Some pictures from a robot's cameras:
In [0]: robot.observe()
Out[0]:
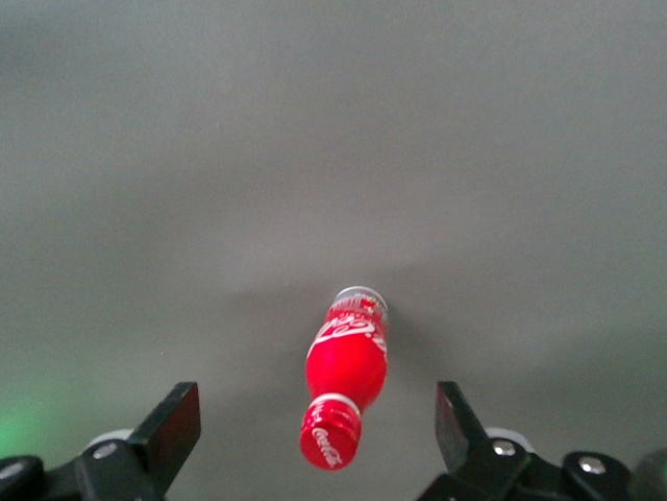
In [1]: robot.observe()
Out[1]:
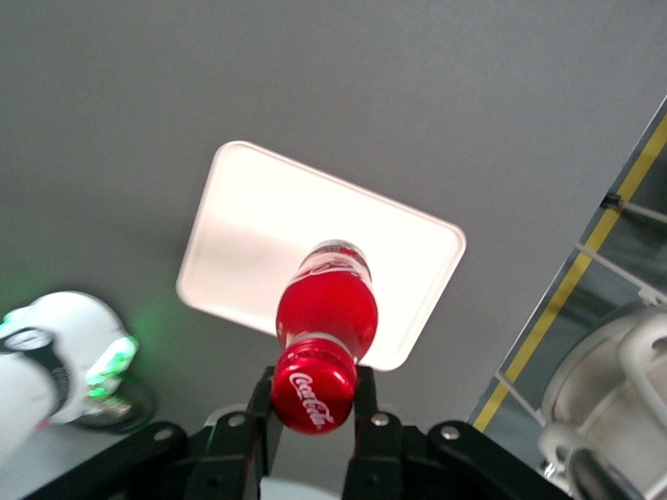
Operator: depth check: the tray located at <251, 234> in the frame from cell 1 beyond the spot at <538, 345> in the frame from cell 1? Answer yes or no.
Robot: No
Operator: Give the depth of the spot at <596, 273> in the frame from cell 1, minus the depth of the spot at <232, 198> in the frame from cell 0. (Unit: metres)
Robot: 1.138
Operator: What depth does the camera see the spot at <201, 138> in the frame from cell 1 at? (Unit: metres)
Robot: 0.518
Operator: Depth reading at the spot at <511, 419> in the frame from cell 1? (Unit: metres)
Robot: 1.683
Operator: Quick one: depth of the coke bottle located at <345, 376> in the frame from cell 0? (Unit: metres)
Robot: 0.211
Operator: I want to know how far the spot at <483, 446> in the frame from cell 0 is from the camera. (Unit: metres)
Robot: 0.096
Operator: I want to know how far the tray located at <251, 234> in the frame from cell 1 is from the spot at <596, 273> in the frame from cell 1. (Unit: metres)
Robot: 1.438
